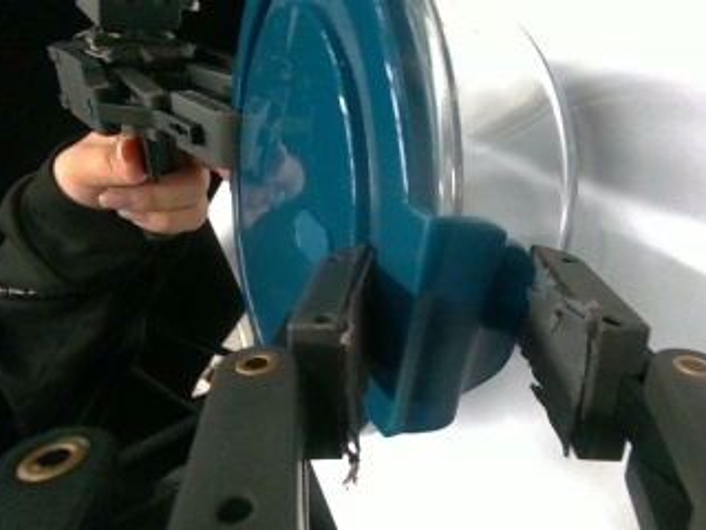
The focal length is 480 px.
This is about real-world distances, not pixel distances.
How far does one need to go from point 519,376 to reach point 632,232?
58 mm

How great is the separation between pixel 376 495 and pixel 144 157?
0.194 metres

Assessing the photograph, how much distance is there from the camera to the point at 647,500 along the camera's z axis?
59mm

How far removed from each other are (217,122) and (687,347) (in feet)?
0.582

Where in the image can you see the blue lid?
(312, 186)

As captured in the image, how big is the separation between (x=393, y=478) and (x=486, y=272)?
12.0cm

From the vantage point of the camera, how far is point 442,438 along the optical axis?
0.168 meters

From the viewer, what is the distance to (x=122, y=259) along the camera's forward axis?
0.350 metres

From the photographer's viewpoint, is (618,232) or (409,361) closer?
(409,361)

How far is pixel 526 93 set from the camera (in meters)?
0.202

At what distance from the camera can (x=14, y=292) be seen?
1.173 feet

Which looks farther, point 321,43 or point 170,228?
point 170,228

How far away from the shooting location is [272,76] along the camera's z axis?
0.162 m

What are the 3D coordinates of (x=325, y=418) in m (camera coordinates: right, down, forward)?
(-0.004, 0.022, 0.070)

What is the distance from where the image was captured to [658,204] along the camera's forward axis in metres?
0.138

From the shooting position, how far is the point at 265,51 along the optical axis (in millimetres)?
164

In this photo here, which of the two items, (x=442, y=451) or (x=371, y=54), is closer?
(x=371, y=54)

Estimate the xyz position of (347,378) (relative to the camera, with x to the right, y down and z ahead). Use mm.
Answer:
(-1, 17, 72)
